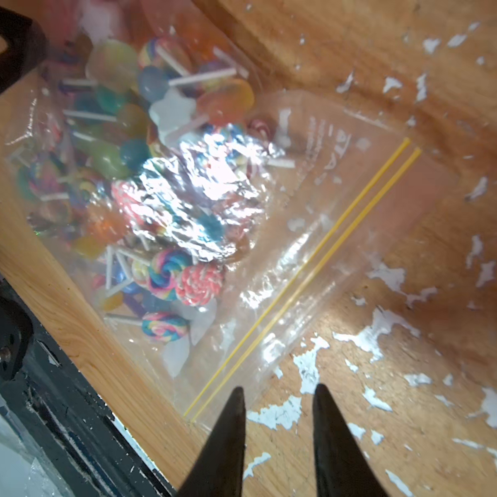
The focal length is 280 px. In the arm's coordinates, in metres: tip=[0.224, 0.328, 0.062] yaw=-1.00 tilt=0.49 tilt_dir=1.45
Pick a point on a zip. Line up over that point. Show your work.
Zip: pixel (324, 259)
Spot straight below the gripper: (319, 336)
Error right in the image ~ 0.001 m
Error up in the image ~ 0.037 m
Image right, in the arm's axes = (cos(yaw), sin(yaw)) = (cos(-1.00), sin(-1.00)) = (0.540, -0.841)
Image up, in the arm's axes = (-sin(yaw), cos(yaw)) = (0.841, 0.540)
Move = error right * image right + error up * image up = 0.001 * (0.540, -0.841) + 0.037 * (0.841, 0.540) = (0.032, 0.019) m
New position = tip + move = (0.224, 0.328) + (0.032, 0.019) = (0.256, 0.347) m
Distance to move = sqrt(0.032**2 + 0.019**2) = 0.037 m
Lined up to begin with (within 0.02 m)? 0.037 >= 0.02, so no
